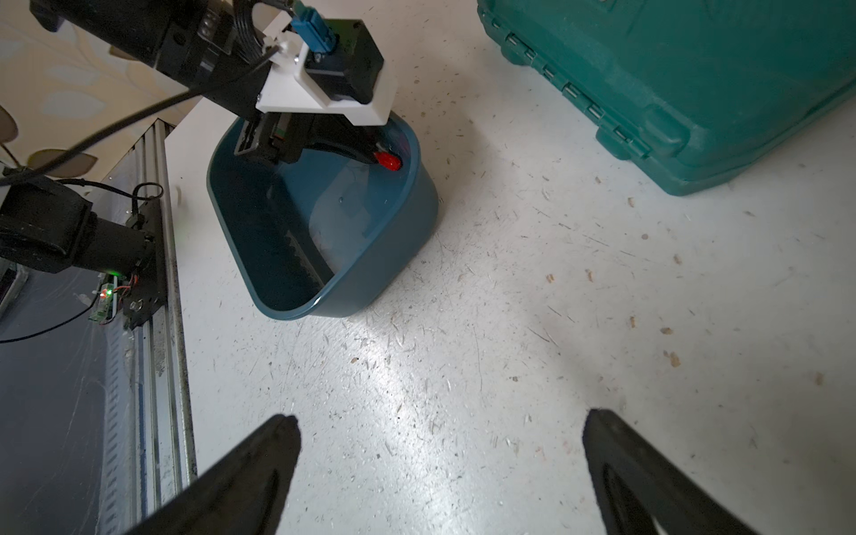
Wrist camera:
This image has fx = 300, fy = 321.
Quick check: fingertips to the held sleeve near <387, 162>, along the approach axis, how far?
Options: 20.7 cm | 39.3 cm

20.7 cm

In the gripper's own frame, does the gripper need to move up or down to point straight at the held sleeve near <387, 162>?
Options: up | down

up

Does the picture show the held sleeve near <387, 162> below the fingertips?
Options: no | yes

no

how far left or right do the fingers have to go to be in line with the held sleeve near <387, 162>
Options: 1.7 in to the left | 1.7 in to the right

1.7 in to the left

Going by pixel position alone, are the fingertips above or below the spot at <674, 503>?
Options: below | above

above

